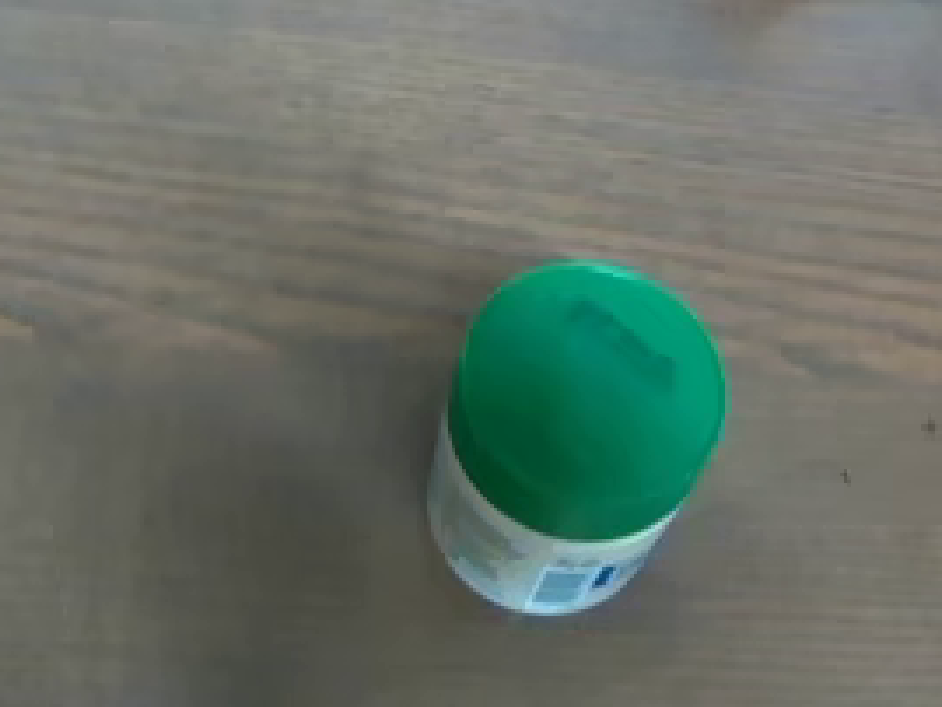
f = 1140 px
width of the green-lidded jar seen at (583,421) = 6.1 centimetres
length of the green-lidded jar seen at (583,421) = 9.9 centimetres
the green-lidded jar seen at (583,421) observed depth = 26.6 centimetres
